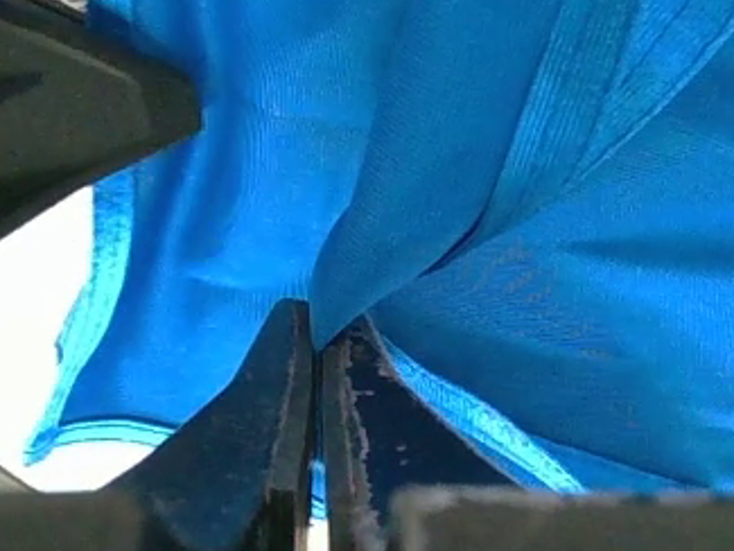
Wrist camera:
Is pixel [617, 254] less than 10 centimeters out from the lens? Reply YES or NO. NO
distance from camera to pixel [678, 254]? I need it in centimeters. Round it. 17 centimeters
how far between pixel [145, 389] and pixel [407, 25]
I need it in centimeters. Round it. 13 centimeters
